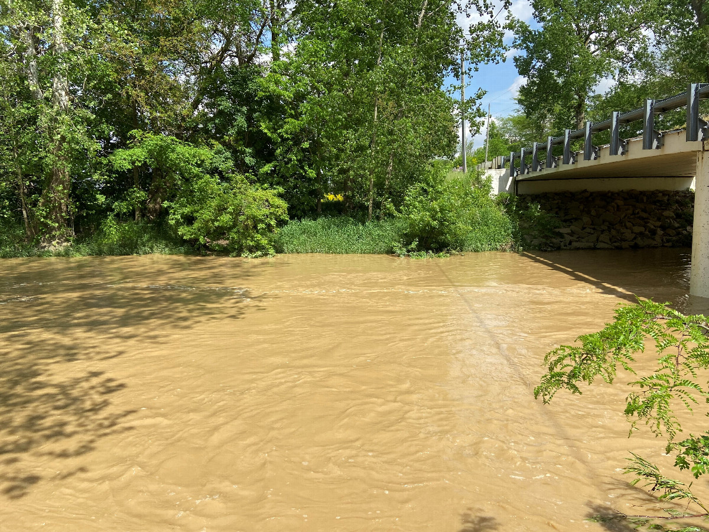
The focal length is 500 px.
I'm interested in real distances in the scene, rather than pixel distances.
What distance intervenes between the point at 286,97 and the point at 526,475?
20124 mm

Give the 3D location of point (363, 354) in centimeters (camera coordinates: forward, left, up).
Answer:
(661, -12, -117)

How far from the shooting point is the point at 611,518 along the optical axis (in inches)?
126

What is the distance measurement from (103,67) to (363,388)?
17970 mm

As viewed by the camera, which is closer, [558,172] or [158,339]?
[158,339]

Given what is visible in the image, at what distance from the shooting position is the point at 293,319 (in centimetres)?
870

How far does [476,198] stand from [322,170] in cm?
702

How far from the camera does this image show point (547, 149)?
59.4ft

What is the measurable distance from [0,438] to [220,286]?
7967 millimetres

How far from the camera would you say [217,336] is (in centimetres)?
759

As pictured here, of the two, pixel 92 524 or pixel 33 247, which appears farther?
pixel 33 247

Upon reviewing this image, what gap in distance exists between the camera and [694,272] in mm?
10219

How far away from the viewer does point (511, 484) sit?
3.63 metres

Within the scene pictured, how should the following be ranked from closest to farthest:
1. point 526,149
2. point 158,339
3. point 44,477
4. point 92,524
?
point 92,524 → point 44,477 → point 158,339 → point 526,149

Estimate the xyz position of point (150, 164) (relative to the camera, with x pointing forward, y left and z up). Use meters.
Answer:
(20.50, 8.35, 4.17)

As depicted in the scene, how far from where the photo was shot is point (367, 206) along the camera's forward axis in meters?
23.6

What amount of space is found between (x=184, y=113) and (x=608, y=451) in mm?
19927

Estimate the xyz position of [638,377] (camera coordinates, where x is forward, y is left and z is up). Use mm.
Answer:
(5477, -3110, -1217)

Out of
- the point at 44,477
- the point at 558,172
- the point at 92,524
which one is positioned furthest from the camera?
the point at 558,172

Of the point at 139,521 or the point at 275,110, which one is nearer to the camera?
the point at 139,521

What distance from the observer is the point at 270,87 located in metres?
21.0

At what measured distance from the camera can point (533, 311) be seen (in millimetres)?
9219

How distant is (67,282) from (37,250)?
777 cm
